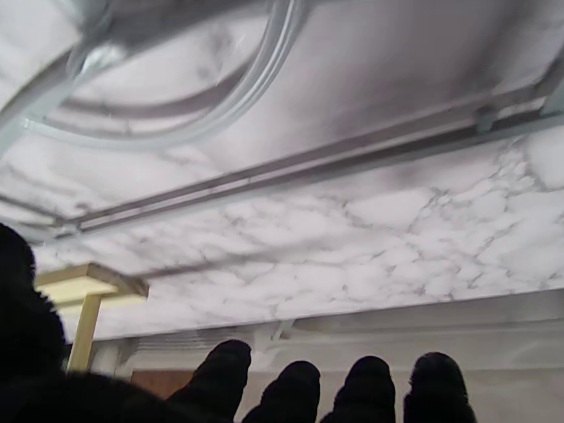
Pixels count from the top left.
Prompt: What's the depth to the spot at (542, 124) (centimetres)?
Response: 17.4 cm

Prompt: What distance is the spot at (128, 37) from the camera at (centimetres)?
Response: 12.4 cm

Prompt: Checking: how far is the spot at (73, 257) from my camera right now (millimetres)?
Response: 289 mm

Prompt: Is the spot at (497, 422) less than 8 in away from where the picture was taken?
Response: no

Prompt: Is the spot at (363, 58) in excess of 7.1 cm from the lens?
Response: yes

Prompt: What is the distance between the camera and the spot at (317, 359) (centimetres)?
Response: 51.0 cm

